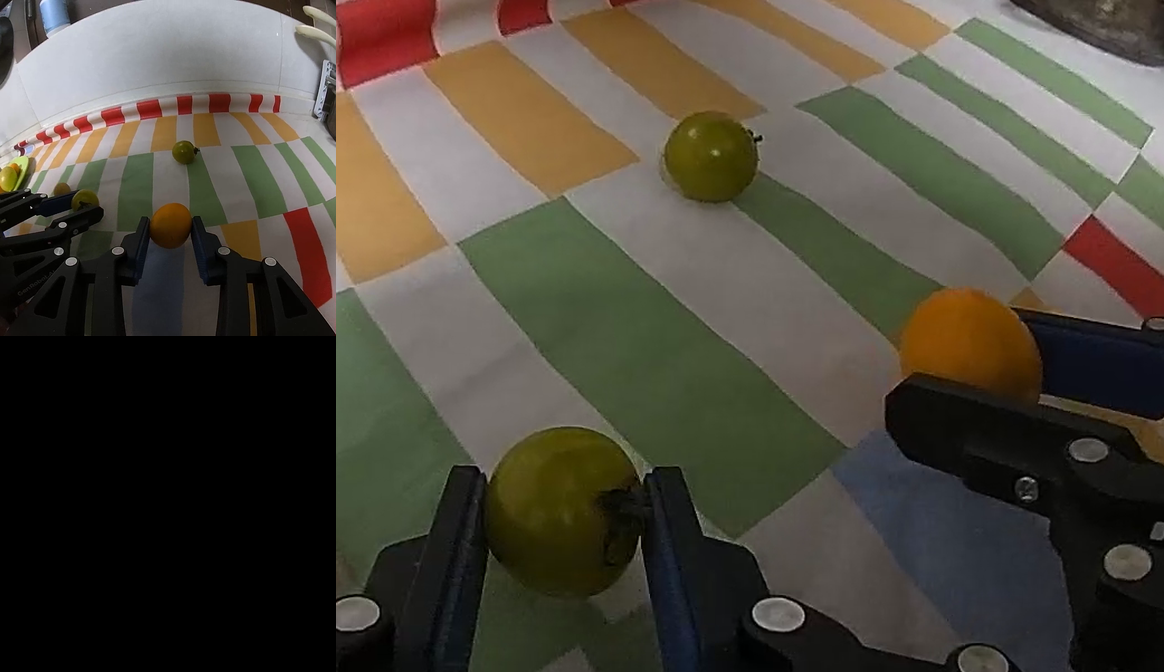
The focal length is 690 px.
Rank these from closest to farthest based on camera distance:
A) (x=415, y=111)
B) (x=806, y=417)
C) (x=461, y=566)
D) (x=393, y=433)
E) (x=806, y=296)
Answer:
1. (x=461, y=566)
2. (x=393, y=433)
3. (x=806, y=417)
4. (x=806, y=296)
5. (x=415, y=111)

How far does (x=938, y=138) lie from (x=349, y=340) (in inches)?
9.14

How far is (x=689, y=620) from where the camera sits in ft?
0.274

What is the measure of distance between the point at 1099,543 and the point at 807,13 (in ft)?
1.022

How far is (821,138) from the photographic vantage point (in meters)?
0.254

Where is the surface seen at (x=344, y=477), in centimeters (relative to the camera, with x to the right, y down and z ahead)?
(-8.9, 3.3, 13.2)

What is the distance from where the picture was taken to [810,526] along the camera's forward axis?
0.151 meters

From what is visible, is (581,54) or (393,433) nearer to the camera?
(393,433)

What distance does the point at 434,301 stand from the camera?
17.0 centimetres

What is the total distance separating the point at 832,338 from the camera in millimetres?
189

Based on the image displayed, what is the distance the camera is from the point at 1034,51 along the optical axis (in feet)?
1.066

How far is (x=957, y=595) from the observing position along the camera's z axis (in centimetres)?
14.6

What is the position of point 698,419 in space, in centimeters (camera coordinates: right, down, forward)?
(-1.2, 2.0, 16.4)

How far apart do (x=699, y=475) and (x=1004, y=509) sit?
79 millimetres

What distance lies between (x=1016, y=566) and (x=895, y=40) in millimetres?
265

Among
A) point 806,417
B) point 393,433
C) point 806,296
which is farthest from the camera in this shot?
point 806,296

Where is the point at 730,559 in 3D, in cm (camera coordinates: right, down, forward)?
(-0.2, 3.3, 9.7)

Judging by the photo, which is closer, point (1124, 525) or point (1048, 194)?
point (1124, 525)

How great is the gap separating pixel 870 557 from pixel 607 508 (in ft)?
0.229

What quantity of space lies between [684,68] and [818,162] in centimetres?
7.7

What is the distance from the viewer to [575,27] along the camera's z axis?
28.2 centimetres

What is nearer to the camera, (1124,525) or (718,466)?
(1124,525)

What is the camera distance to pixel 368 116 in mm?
217
